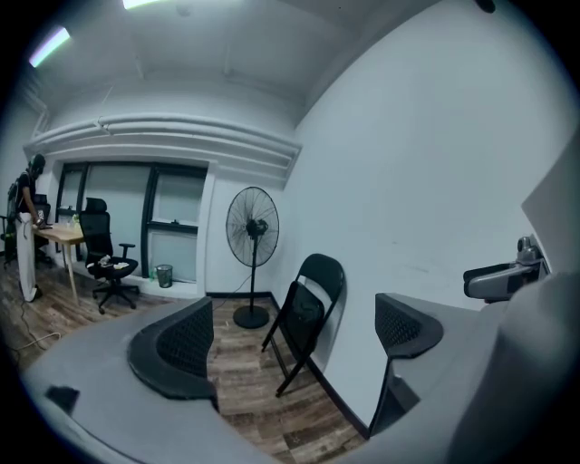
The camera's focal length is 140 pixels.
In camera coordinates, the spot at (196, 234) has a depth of 1694 millimeters.
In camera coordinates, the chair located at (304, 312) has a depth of 785 millimeters.
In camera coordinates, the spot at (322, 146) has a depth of 1069 millimeters.
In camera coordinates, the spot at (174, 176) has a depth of 1518 millimeters.
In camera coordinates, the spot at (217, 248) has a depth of 1616 millimeters.
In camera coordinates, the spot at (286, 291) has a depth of 1416 millimeters.
